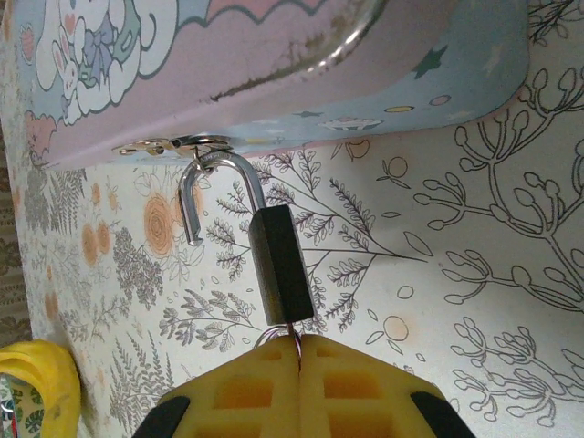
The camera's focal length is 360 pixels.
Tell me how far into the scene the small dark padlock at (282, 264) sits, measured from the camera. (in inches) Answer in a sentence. The camera depth at the small dark padlock at (282, 264) is 3.5 inches.
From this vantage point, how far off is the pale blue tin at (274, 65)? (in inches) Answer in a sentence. The distance from the camera to the pale blue tin at (274, 65) comes out to 2.1 inches.
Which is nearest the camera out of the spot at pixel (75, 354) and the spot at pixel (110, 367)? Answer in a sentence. Between the spot at pixel (75, 354) and the spot at pixel (110, 367), the one closer to the camera is the spot at pixel (110, 367).
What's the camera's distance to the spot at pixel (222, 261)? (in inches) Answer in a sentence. The spot at pixel (222, 261) has a depth from the camera of 7.4 inches.
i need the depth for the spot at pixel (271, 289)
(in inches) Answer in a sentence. The spot at pixel (271, 289) sits 3.6 inches from the camera.
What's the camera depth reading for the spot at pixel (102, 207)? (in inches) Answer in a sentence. Along the camera's viewing axis, the spot at pixel (102, 207) is 12.0 inches out.
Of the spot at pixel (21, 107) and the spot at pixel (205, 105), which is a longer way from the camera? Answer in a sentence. When the spot at pixel (21, 107) and the spot at pixel (205, 105) are compared by camera distance, the farther is the spot at pixel (21, 107).
